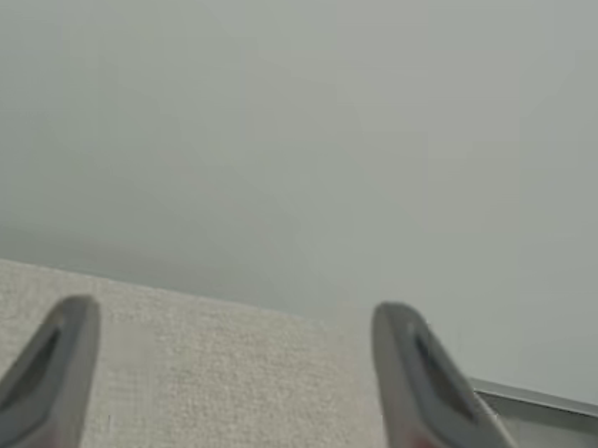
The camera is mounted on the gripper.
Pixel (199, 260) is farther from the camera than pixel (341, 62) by 0.10 metres.
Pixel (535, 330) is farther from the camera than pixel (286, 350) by 0.47 metres.
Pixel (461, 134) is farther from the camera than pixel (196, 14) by 0.10 metres.
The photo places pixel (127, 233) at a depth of 0.61 metres.
